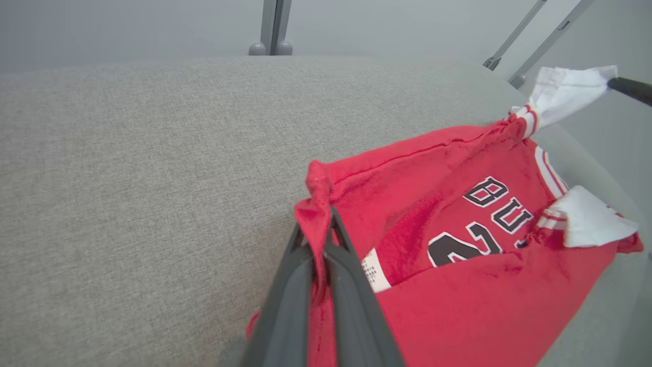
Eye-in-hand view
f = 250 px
point (x=106, y=50) camera depth (metres) = 0.421
point (x=132, y=45) observed depth (metres) = 0.436
point (x=56, y=18) z-depth (metres) = 0.351
